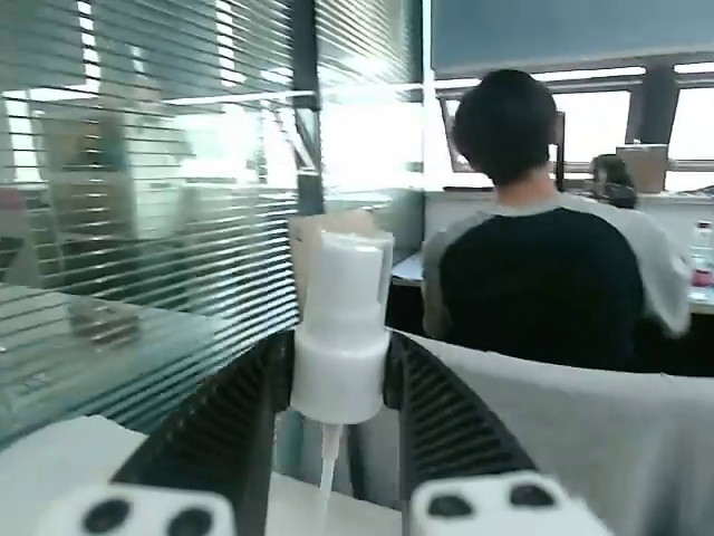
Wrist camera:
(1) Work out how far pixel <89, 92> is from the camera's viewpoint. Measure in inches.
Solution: 30.8
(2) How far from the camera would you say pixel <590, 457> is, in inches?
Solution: 18.9
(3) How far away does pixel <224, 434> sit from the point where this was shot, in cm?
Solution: 9.2
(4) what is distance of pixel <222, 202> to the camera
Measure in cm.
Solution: 103.2
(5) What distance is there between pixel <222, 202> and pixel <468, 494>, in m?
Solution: 1.008
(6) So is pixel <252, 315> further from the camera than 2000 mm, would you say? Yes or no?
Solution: no
